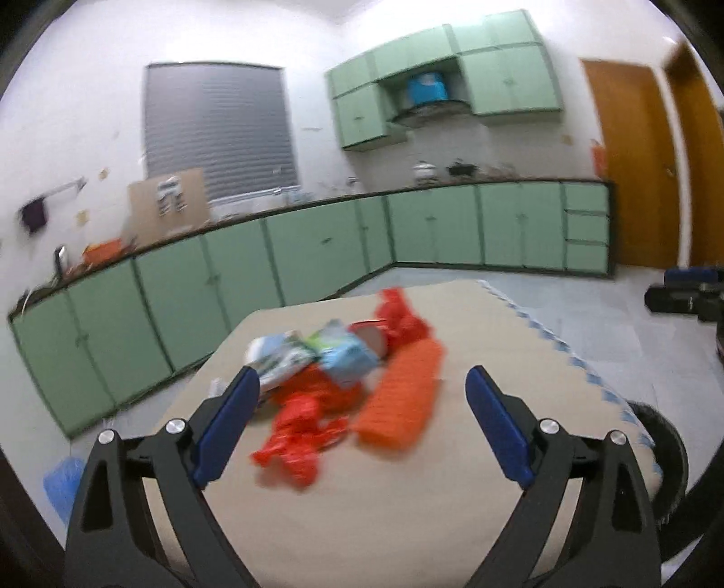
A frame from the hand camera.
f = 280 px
the orange ribbed packet at column 403, row 398 camera range: 23.5 cm
deeper object, the beige-covered counter at column 362, row 520 vs pixel column 281, row 451: Pixel column 281, row 451
straight-line distance pixel column 335, row 207 to the orange ribbed packet at column 403, row 398: 210.0 cm
the beige-covered counter at column 362, row 520 distance from pixel column 368, row 108: 312.7 cm
nearer of pixel column 449, row 360 and pixel column 413, row 295: Pixel column 449, row 360
pixel column 369, row 154 depth: 311.1 cm
measured depth of pixel column 368, row 108: 243.5 cm
